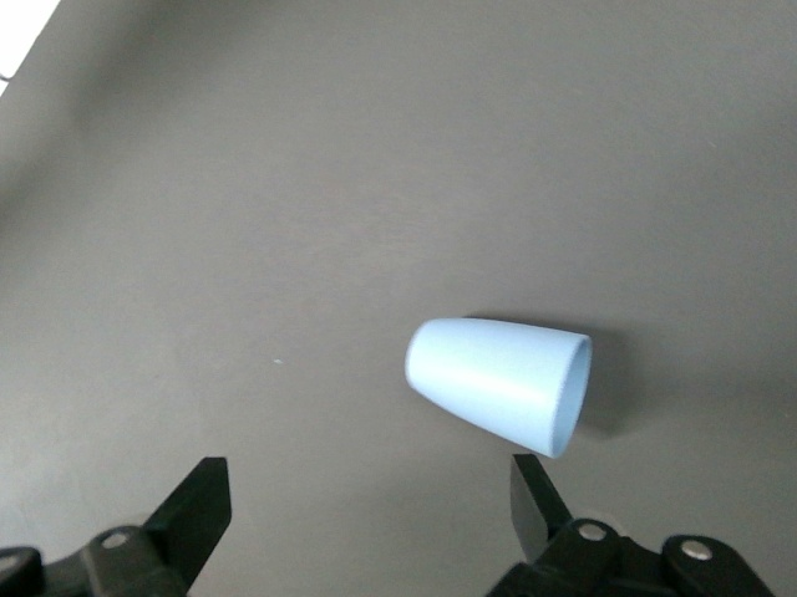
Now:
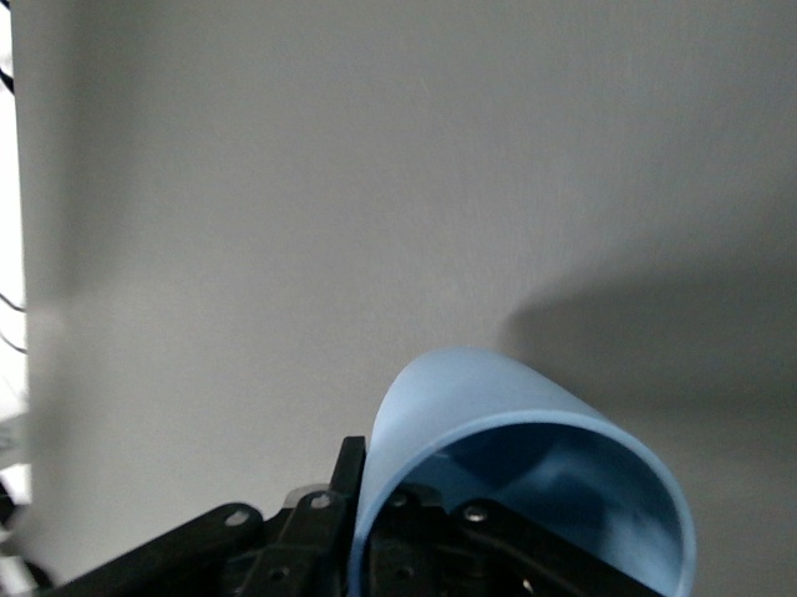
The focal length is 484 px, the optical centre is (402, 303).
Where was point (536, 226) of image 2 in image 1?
[606, 213]
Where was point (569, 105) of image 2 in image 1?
[663, 146]
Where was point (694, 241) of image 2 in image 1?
[698, 256]
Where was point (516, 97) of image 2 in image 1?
[631, 126]
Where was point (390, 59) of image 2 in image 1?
[554, 58]
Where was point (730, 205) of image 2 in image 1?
[727, 243]
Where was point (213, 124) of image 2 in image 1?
[368, 31]
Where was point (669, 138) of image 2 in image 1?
[711, 192]
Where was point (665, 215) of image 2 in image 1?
[689, 235]
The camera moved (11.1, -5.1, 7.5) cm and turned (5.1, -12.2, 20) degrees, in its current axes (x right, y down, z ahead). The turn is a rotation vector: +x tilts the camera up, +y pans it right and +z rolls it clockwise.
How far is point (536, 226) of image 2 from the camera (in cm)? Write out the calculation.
Match in image 1: (606, 213)
Lens distortion: small
Corrected for the turn = (606, 213) rotated by (-5.1, 12.2, -20) degrees = (691, 160)
Parallax in x = 691 − 536 = 155 px
Pixels from centre = 691 − 402 = 289 px
Depth = (focal length × move right − pixels from centre × move ahead) ÷ parallax = (484 × 11.1 − 289 × 7.5) ÷ 155 = (5372.4 − 2167.5) ÷ 155 = 3204.9 ÷ 155 = 20.7 cm
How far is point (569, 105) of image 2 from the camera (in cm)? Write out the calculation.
Match in image 1: (663, 146)
Lens distortion: small
Corrected for the turn = (663, 146) rotated by (-5.1, 12.2, -20) degrees = (726, 68)
Parallax in x = 726 − 569 = 157 px
Pixels from centre = 726 − 402 = 324 px
Depth = (focal length × move right − pixels from centre × move ahead) ÷ parallax = (484 × 11.1 − 324 × 7.5) ÷ 157 = (5372.4 − 2430) ÷ 157 = 2942.4 ÷ 157 = 18.7 cm
